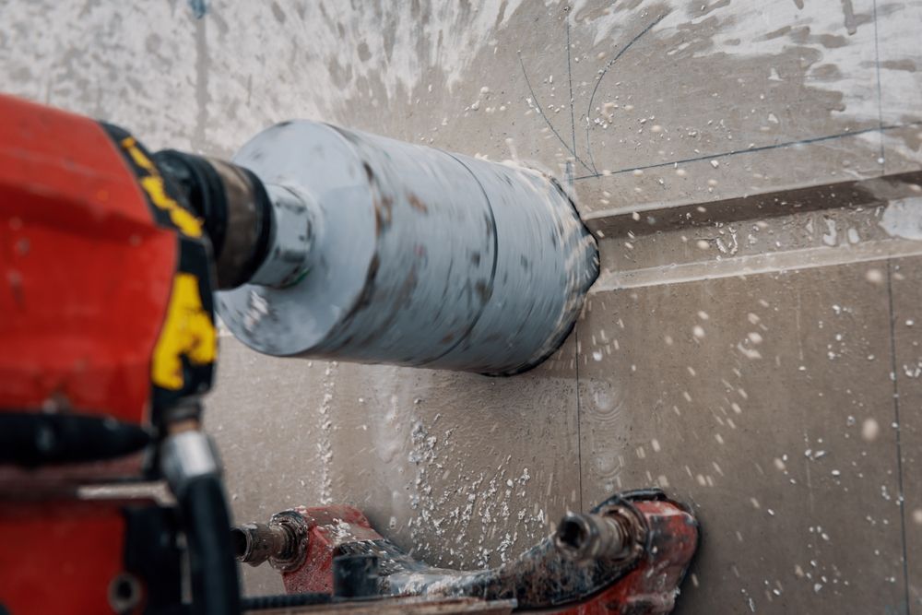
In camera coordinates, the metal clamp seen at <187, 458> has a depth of 71.7 centimeters.
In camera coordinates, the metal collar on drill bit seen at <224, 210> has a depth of 84.6 centimeters.
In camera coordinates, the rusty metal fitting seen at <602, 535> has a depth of 93.1 centimeters.
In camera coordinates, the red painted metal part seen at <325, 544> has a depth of 116.6 centimeters.
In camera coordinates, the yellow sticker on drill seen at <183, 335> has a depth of 74.7 centimeters.
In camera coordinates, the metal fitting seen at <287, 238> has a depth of 89.0 centimeters.
